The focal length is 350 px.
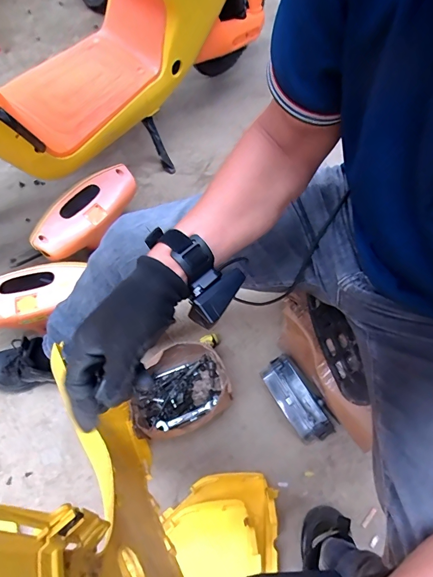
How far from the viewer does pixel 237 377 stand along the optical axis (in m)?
0.815

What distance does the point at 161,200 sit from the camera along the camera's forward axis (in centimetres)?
108.2

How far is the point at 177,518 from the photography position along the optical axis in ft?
2.117

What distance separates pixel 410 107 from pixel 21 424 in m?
0.898

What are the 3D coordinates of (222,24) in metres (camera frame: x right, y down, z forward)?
(0.017, -0.777, 1.017)

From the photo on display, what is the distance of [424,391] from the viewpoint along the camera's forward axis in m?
0.357

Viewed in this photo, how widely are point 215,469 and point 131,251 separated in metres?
0.497

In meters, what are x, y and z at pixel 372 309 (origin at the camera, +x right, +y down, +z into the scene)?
(0.190, 0.026, 0.420)

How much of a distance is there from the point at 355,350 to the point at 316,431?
8.61 inches

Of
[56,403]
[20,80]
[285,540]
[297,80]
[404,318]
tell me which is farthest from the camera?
[20,80]

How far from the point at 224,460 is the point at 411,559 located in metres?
0.534

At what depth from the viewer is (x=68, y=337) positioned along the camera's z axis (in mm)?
661

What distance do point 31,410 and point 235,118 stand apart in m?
1.125

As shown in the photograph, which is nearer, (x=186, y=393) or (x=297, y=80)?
(x=297, y=80)

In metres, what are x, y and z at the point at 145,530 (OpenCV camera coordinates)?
(-0.101, 0.344, 0.493)

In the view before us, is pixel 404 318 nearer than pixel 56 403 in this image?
Yes

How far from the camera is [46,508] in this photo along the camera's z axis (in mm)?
671

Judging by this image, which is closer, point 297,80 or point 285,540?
point 297,80

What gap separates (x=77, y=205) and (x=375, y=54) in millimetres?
795

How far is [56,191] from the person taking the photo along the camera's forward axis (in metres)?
1.104

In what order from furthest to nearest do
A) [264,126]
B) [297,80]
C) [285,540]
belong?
[285,540]
[264,126]
[297,80]

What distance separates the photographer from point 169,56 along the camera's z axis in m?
0.914

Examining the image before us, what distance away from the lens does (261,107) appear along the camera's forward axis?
4.242ft
